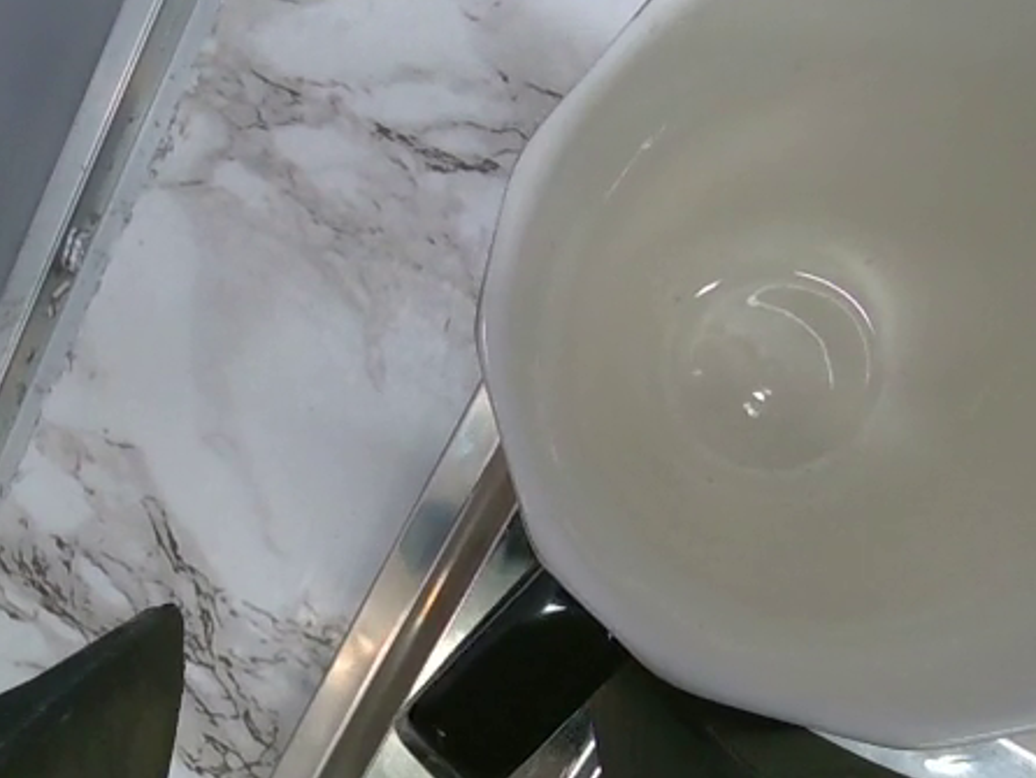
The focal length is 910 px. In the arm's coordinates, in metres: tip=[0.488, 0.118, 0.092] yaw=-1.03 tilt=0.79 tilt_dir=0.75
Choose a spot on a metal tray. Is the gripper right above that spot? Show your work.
Metal tray: at (372, 714)
Where the gripper would land: (456, 565)
Gap right in the image ≈ -0.022 m
Gap up in the image ≈ -0.038 m
Image right, in the arm's axes = (cos(yaw), sin(yaw)) = (cos(-1.03), sin(-1.03)) = (0.515, -0.857)
Image up, in the arm's axes = (-sin(yaw), cos(yaw)) = (0.857, 0.515)
Move = gap right × image right + gap up × image up = -0.022 × (0.515, -0.857) + (-0.038) × (0.857, 0.515) = (-0.044, -0.001) m
Goal = tip + move = (0.488, 0.118) + (-0.044, -0.001) = (0.444, 0.117) m
Length of the move = √((-0.044)² + (-0.001)²) = 0.044 m
Lined up (within 0.02 m)? 0.044 ≥ 0.02, so no
